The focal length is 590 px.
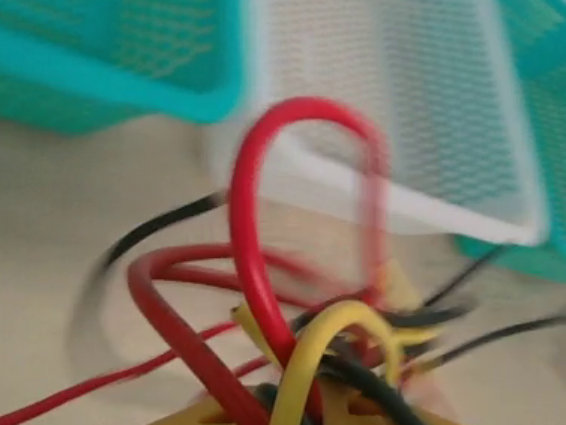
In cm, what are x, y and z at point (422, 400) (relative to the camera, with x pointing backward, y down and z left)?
(-43.6, 13.8, -10.3)

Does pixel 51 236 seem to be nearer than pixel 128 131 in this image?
Yes

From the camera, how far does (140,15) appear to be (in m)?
0.331

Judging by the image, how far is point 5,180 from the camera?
28.9 cm

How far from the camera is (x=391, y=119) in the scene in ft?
1.698

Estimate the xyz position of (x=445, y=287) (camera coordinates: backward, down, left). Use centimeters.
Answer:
(-50.0, 6.4, -13.8)

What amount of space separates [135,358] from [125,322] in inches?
0.76

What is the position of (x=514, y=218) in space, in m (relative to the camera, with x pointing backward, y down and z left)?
(-0.423, 0.004, -0.168)

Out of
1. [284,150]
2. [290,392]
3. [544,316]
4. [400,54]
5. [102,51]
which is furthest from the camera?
[544,316]

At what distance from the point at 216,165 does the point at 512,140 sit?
0.779 feet

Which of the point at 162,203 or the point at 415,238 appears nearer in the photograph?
the point at 162,203

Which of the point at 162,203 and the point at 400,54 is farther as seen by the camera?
the point at 400,54

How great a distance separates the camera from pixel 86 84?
21.4 cm

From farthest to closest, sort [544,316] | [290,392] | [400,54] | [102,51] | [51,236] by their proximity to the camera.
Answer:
[544,316], [400,54], [102,51], [51,236], [290,392]

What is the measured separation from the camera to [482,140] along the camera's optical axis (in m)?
0.464

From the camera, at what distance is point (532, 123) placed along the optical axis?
0.714 metres

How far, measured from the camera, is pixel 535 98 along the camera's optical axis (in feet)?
2.369

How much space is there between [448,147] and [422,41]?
0.365ft

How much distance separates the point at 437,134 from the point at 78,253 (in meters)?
0.313

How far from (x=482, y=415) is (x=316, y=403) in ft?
1.466

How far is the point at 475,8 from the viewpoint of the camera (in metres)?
0.502

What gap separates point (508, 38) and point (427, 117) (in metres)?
0.281

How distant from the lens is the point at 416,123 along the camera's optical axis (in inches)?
19.88
